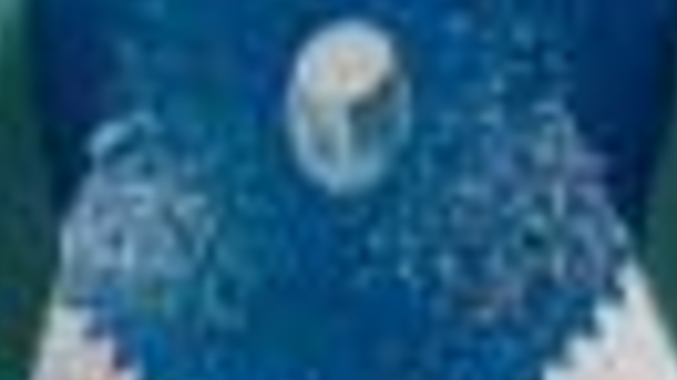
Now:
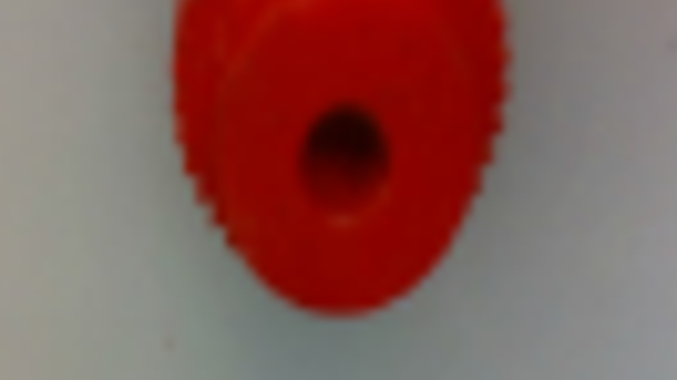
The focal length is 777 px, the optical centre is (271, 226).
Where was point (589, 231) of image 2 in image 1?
out of view
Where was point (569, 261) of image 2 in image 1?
out of view
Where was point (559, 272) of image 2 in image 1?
out of view
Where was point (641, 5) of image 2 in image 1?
out of view
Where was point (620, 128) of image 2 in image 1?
out of view
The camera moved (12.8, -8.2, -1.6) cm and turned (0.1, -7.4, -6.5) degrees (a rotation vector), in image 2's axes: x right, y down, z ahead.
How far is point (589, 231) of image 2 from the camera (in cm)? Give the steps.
Match in image 1: out of view, so can't triangulate
Estimated depth ~ 24.1 cm
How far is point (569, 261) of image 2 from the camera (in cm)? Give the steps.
Match in image 1: out of view, so can't triangulate
Estimated depth ~ 24.4 cm
